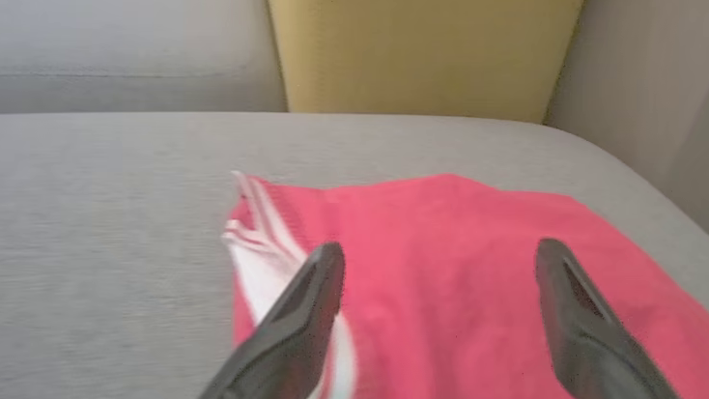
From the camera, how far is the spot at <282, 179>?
About 30.1 centimetres.
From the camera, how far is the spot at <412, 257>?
About 19.8 centimetres.
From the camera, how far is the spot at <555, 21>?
About 49.7 centimetres.
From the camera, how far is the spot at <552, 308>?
About 8.6 centimetres.
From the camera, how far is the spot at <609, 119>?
About 48.8 centimetres.
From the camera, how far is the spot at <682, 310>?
About 19.7 centimetres.
